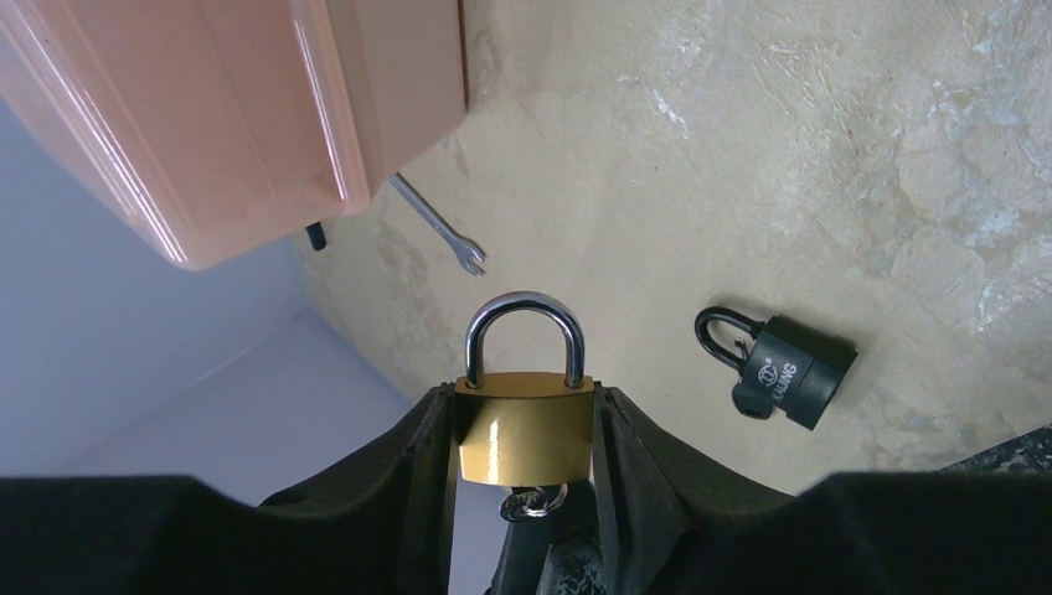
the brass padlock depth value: 139 mm
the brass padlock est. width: 37 mm
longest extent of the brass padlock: 53 mm
